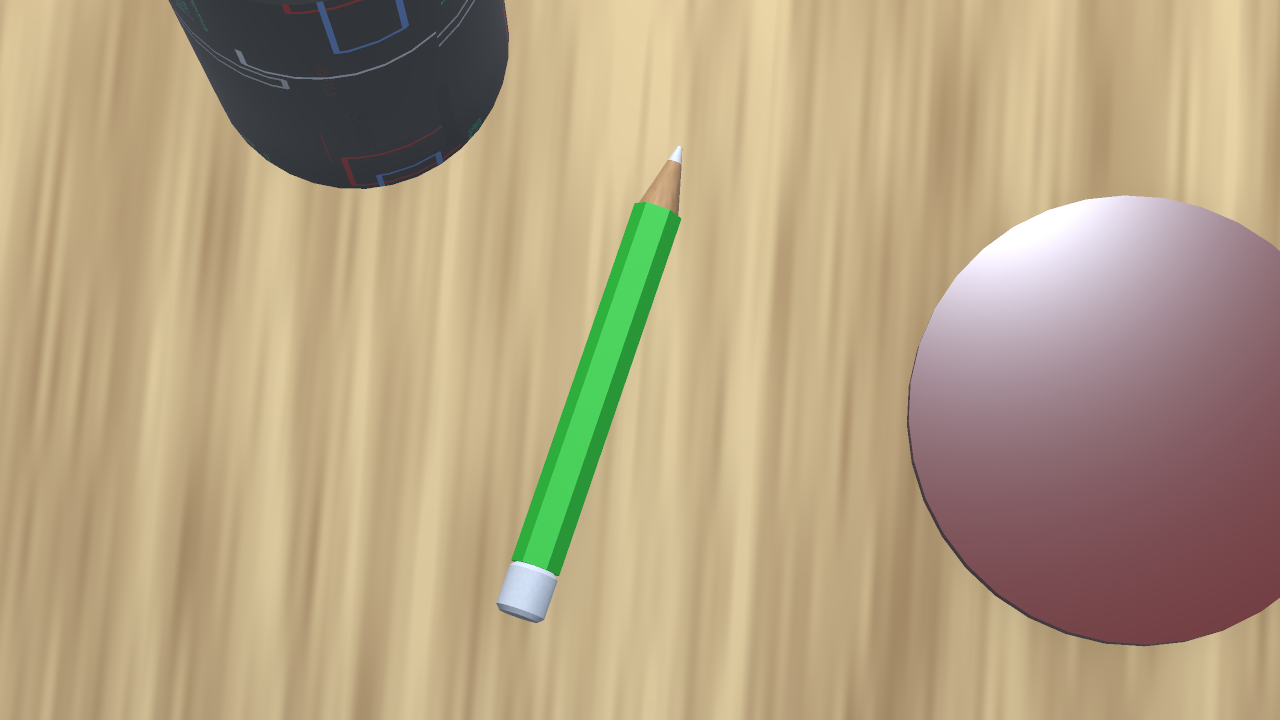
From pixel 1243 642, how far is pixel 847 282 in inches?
4.16

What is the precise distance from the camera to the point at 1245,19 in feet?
1.948

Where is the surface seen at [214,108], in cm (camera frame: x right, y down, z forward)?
(-8.7, -5.1, 58.9)

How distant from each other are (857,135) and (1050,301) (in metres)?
0.052

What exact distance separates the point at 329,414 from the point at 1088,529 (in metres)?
0.152

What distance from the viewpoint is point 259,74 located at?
19.96 inches

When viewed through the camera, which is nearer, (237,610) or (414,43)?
(414,43)

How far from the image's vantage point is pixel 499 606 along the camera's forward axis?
0.564 metres

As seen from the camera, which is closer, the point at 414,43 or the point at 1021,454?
the point at 414,43

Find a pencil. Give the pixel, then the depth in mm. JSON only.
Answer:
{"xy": [593, 398], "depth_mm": 569}

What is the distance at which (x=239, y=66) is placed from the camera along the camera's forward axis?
507 millimetres

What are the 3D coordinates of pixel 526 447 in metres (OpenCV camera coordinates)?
(-0.023, 0.017, 0.577)

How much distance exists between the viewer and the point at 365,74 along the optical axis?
0.506 meters

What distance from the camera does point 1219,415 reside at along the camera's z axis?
22.60 inches

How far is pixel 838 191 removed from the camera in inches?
23.10

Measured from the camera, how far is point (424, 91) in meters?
0.531

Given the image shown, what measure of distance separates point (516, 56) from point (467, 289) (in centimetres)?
5.0
